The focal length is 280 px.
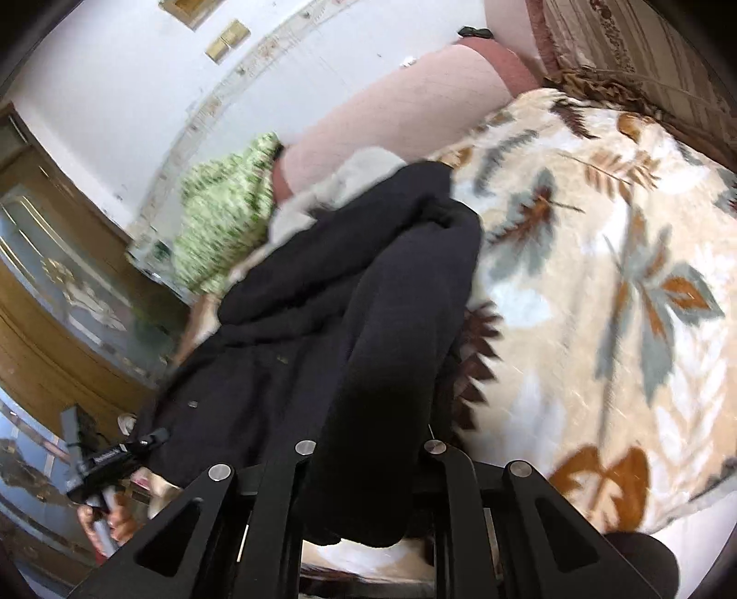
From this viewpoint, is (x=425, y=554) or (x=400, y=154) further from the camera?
(x=400, y=154)

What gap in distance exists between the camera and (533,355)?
185 mm

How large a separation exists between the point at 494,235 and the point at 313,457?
30.6cm

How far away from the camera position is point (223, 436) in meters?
0.249

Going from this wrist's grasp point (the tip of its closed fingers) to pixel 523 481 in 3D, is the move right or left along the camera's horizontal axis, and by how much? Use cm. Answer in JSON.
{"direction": "right", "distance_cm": 4.2}

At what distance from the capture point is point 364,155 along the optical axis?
49.1cm

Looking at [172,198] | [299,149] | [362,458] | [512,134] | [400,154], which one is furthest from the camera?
[172,198]

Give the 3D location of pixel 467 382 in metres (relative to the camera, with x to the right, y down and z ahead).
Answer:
(0.081, 0.050, 0.207)

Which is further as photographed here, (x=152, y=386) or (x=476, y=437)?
(x=152, y=386)

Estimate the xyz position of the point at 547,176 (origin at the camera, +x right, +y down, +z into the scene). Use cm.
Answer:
(21.8, -16.8, 25.5)

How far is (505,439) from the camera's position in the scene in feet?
0.532

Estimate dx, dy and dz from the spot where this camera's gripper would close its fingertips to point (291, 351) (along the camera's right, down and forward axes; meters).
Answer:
(-0.089, 0.004, 0.204)

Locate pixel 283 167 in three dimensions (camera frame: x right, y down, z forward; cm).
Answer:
(-23.2, -42.9, 71.0)

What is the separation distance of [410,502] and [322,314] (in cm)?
28.3

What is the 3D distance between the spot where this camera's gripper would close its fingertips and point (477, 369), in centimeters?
12.0

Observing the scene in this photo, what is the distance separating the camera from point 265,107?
737 mm

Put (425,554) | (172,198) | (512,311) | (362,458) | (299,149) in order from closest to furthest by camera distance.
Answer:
(362,458) < (425,554) < (512,311) < (299,149) < (172,198)

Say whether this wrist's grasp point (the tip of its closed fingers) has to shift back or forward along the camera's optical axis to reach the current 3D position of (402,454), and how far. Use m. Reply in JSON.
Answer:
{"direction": "back", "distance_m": 0.055}

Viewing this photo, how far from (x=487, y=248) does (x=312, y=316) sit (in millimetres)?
220

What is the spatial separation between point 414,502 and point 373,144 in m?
0.701

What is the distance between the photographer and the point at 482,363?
0.690 ft

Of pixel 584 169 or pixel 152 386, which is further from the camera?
pixel 152 386

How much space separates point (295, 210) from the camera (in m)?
0.585

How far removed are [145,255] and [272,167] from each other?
753mm

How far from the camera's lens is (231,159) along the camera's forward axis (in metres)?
0.840

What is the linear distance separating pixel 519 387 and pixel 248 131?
1089mm

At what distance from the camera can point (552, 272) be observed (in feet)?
0.682
